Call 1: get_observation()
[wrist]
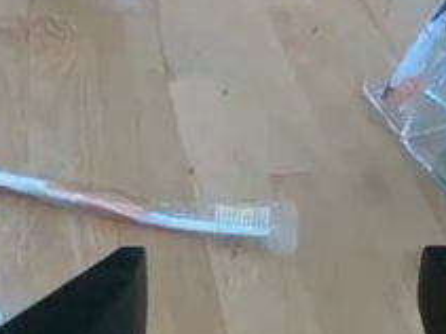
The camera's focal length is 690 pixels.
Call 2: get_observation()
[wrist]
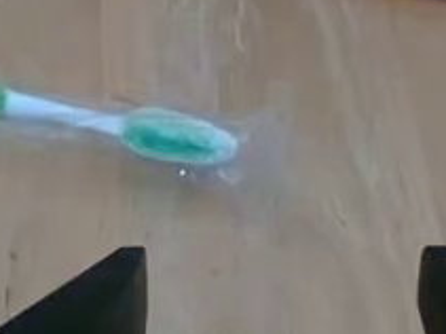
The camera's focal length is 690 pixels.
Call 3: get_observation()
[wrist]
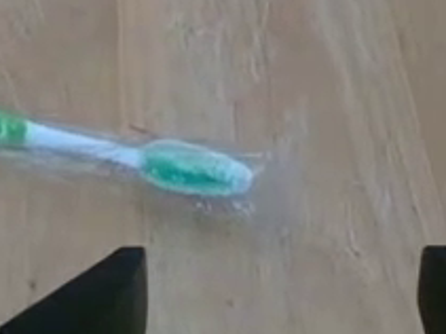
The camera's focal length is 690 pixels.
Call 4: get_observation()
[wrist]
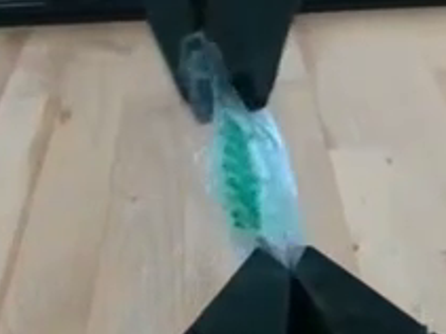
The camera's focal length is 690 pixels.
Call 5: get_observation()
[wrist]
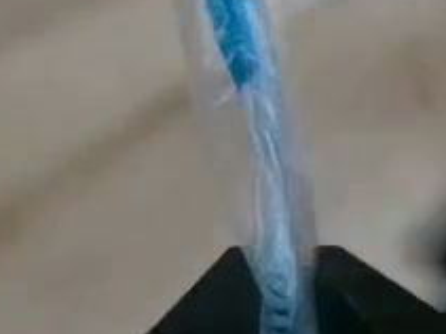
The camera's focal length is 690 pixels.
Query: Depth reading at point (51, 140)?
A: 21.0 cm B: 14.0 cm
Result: A
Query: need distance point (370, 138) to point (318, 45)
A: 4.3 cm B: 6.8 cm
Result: B
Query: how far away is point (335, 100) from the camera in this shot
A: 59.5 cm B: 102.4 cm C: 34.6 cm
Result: C
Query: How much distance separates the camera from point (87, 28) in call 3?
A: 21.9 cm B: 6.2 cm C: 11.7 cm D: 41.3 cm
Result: A
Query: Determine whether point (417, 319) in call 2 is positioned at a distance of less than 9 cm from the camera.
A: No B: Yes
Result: A
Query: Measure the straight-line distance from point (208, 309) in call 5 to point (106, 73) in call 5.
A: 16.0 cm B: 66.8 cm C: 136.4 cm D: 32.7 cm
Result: A
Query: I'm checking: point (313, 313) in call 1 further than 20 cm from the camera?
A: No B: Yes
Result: B
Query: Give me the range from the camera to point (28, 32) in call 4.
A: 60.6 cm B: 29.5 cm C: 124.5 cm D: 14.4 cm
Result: A
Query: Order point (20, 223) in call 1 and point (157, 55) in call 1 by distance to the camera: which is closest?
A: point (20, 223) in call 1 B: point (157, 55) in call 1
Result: A
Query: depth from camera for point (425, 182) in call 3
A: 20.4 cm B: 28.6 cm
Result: A
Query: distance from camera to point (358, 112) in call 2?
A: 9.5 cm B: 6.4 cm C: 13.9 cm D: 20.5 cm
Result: D
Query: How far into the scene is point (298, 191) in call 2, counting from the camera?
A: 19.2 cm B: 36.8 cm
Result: A
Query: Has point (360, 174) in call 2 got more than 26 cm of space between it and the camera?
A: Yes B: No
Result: B
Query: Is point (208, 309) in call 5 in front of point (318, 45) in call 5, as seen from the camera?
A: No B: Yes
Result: B
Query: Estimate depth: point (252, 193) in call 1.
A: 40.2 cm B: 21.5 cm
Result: A
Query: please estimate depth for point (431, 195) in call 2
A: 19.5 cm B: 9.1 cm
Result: A
